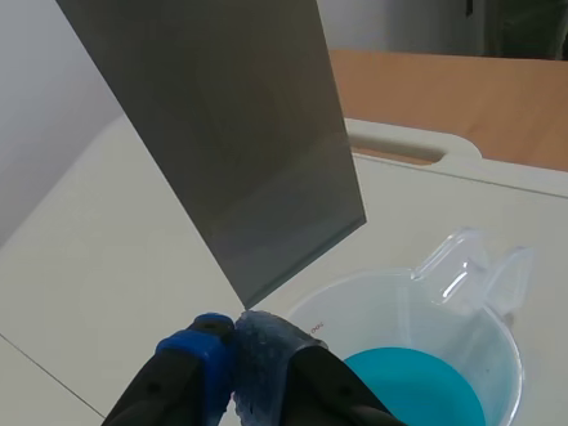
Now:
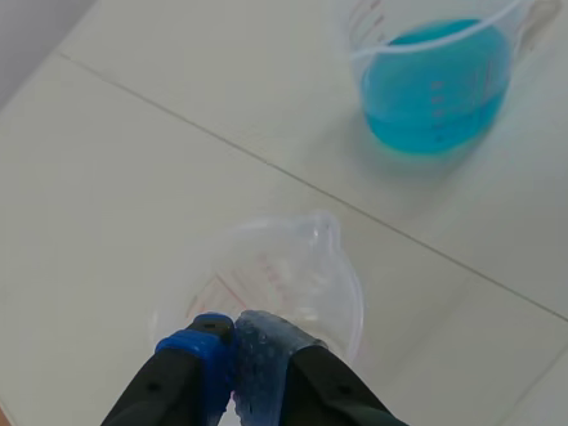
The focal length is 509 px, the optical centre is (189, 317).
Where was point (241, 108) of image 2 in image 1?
hidden
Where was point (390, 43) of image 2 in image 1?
hidden
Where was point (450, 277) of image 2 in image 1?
out of view
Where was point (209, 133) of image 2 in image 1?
out of view
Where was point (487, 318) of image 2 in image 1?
out of view
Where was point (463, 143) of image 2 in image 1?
out of view
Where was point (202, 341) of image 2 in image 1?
on the gripper
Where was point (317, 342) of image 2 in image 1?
on the gripper
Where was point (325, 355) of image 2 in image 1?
on the gripper
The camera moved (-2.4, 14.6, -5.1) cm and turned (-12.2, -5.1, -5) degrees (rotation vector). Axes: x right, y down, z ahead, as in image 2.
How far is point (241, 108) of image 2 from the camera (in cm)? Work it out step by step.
In image 1: hidden, so can't triangulate
Depth by eye: about 37.3 cm
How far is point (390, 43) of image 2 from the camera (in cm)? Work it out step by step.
In image 1: hidden, so can't triangulate
Depth by eye: about 30.3 cm
